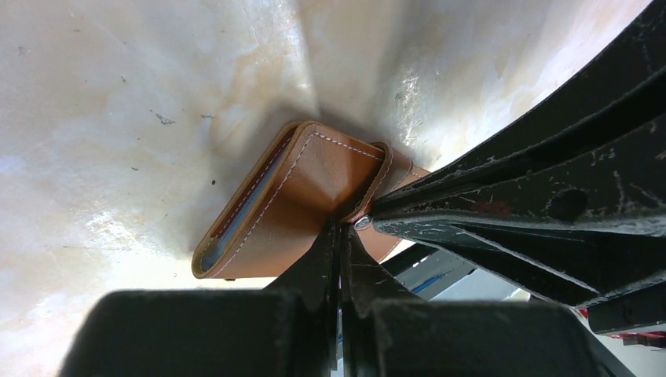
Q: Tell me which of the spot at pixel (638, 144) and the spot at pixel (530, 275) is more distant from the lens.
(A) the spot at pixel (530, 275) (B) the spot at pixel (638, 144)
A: (A) the spot at pixel (530, 275)
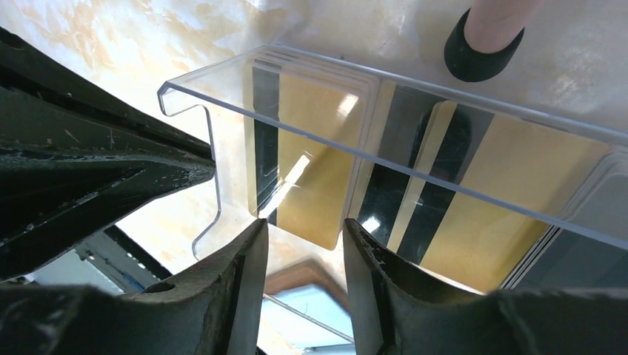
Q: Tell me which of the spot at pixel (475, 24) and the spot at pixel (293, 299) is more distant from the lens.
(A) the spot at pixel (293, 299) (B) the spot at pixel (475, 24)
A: (A) the spot at pixel (293, 299)
